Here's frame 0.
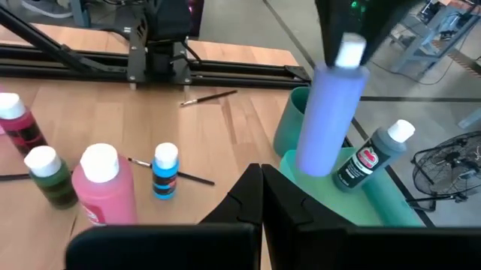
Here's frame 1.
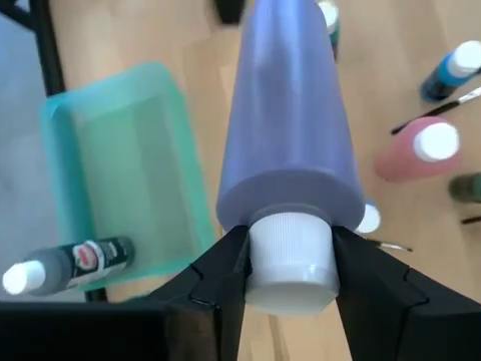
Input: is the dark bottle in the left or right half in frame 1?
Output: Left
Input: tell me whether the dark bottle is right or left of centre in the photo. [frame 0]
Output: Right
